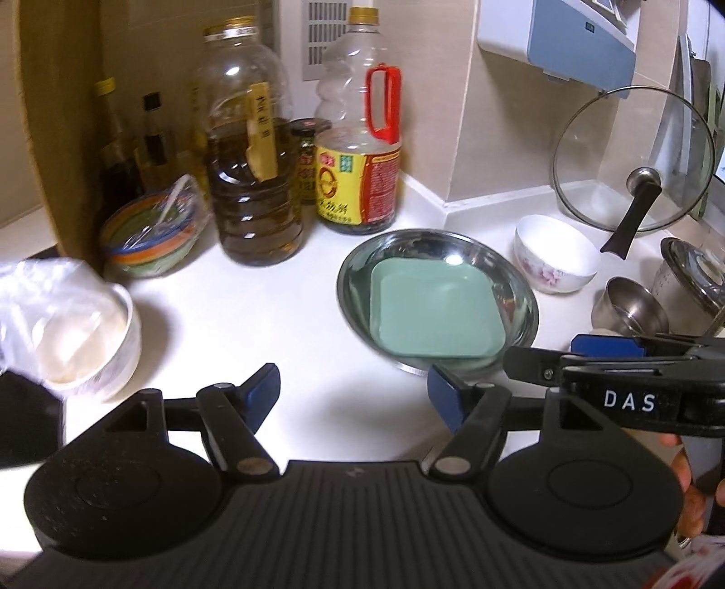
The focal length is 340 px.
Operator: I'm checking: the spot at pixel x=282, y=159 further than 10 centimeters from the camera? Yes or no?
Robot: yes
